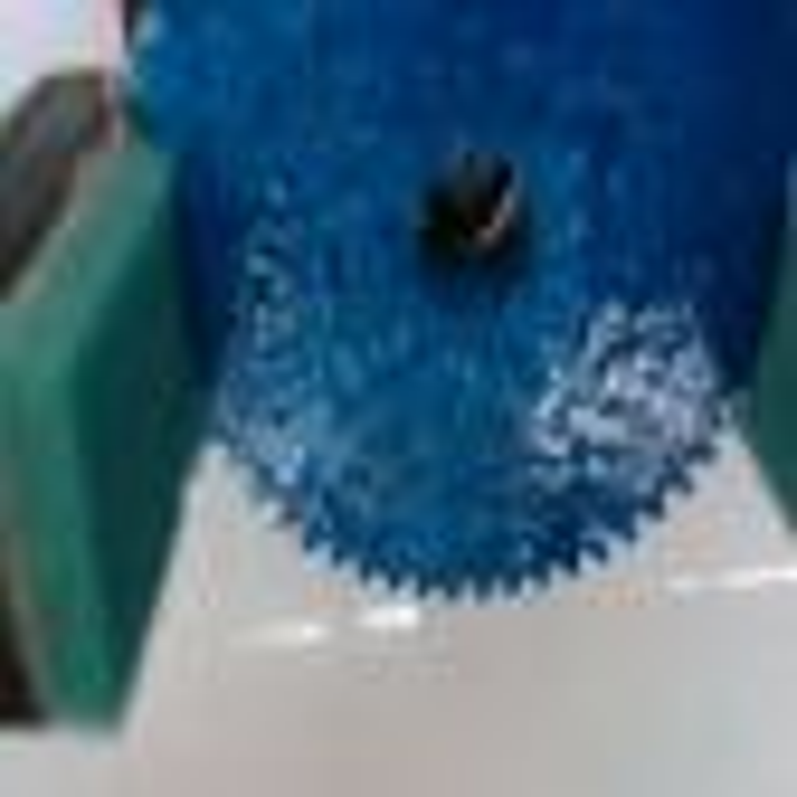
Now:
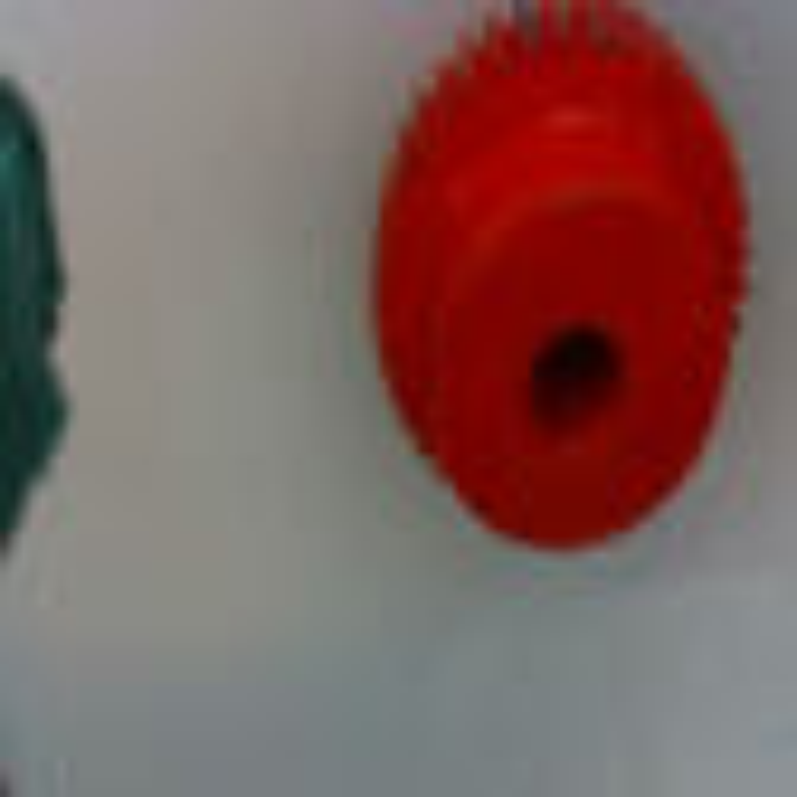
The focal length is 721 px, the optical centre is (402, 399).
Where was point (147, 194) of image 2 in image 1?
out of view
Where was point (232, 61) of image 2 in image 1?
out of view
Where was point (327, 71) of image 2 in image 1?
out of view
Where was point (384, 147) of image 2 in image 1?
out of view
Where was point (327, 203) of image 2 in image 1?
out of view
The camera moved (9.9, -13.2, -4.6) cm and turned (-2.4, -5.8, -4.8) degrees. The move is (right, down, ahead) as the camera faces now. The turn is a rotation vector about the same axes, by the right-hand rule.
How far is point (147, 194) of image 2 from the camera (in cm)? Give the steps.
In image 1: out of view, so can't triangulate
Estimated depth: about 25.0 cm
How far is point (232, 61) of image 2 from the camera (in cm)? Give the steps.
In image 1: out of view, so can't triangulate
Estimated depth: about 23.4 cm
